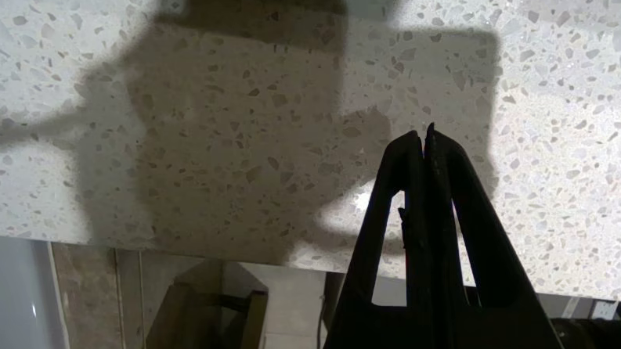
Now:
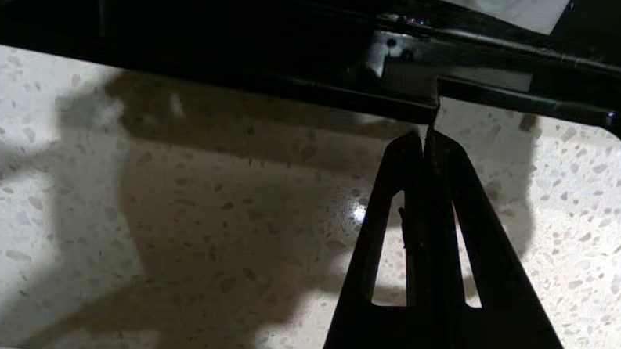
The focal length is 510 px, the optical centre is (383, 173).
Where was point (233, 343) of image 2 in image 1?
[258, 235]
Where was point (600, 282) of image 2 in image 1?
[596, 171]
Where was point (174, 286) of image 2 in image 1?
[204, 175]
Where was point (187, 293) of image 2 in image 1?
[216, 182]
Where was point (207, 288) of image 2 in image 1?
[234, 178]
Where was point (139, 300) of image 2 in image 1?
[171, 191]
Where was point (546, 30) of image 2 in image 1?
out of view
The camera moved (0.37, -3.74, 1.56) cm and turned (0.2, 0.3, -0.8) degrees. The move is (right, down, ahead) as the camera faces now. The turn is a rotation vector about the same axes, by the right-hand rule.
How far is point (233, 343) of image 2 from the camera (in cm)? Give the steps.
Same point in image 1: (258, 235)
Lens distortion: small
Without the rotation = (258, 235) rotated by (-0.2, -0.3, 0.8) degrees = (254, 235)
Shift in y = 235 − 343 = -108 px
Pixels from centre = 235 − 173 = 62 px
Depth = (focal length × move down − pixels from centre × move ahead) / shift = (510 × (-3.74) − 62 × 1.56) / (-108) = (-1907.4 − 96.72) / (-108) = -2004.12 / (-108) = 18.6 cm
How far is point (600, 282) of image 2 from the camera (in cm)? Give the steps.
Same point in image 1: (596, 171)
Lens distortion: small
Without the rotation = (596, 171) rotated by (-0.2, -0.3, 0.8) degrees = (593, 176)
Shift in y = 176 − 282 = -106 px
Pixels from centre = 176 − 173 = 3 px
Depth = (focal length × move down − pixels from centre × move ahead) / shift = (510 × (-3.74) − 3 × 1.56) / (-106) = (-1907.4 − 4.68) / (-106) = -1912.08 / (-106) = 18.0 cm
